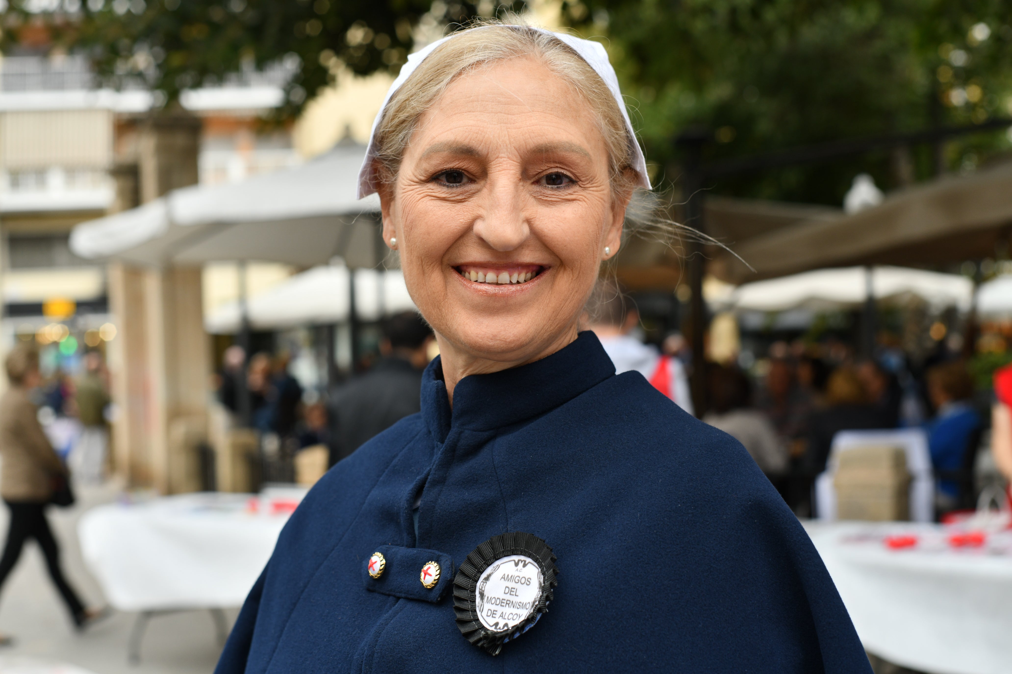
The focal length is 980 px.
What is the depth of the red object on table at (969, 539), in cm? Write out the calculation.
Edges: (947, 539), (986, 539)
Actual span ≈ 14.6 cm
Apparent span = 986 - 947 = 39 px
Distance from the camera = focal length · actual span / apparent span = 980 · 14.6 / 39 = 366.9 cm
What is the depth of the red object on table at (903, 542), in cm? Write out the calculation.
Edges: (884, 542), (918, 541)
Actual span ≈ 13.1 cm
Apparent span = √((918 - 884)² + (542 - 541)²) = 34 px
Distance from the camera = focal length · actual span / apparent span = 980 · 13.1 / 34 = 377.6 cm
